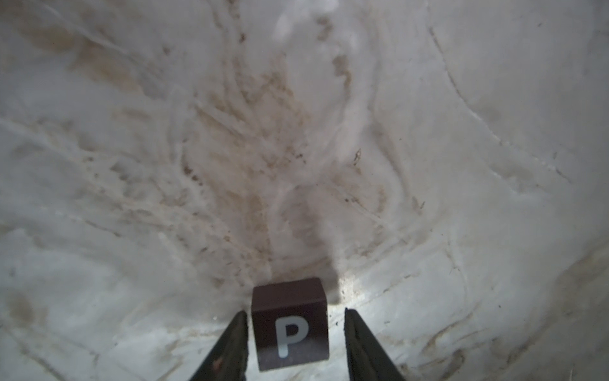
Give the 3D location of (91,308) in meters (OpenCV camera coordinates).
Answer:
(-0.088, 0.045, 0.086)

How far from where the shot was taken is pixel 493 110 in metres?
0.095

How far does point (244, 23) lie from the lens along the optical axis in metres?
0.075

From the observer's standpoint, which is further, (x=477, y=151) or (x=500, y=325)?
(x=500, y=325)

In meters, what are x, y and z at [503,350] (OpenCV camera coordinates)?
(0.116, 0.087, 0.126)

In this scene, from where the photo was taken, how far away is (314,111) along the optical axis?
0.084 metres

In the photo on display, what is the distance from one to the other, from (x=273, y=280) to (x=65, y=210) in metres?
0.082

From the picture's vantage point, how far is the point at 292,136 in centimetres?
8.4

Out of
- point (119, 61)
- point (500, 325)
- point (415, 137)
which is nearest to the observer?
point (119, 61)

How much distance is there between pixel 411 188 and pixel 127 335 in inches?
5.40

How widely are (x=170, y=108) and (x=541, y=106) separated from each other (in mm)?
151

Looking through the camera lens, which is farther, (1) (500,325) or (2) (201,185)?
(1) (500,325)

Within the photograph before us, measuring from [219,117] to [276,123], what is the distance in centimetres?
2.1

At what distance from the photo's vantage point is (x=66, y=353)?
0.288 ft

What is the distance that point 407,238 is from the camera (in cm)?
10.1

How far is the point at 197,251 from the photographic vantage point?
8.8cm

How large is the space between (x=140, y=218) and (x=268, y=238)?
4.9cm

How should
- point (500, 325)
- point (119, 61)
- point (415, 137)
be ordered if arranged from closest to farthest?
point (119, 61), point (415, 137), point (500, 325)

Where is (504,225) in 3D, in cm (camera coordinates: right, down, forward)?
(9.7, 1.6, 10.8)

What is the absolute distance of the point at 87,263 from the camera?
82 mm

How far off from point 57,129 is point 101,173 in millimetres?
18

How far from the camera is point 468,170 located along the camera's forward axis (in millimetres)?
99
